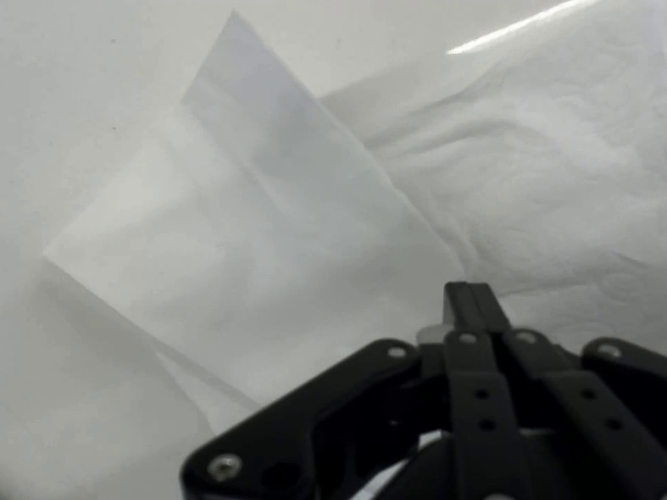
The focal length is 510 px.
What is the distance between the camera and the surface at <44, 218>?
22.2 cm
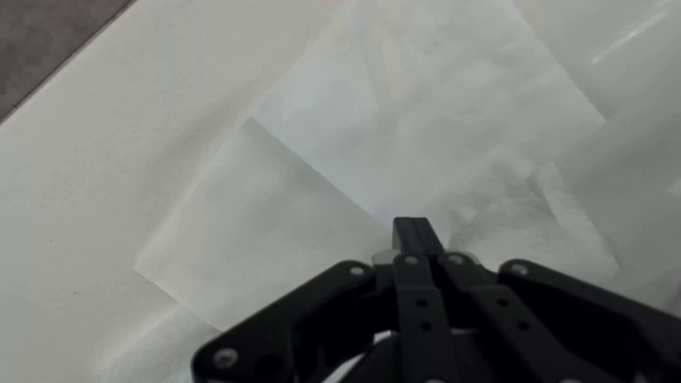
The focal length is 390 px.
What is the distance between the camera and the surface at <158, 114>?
18.3 cm
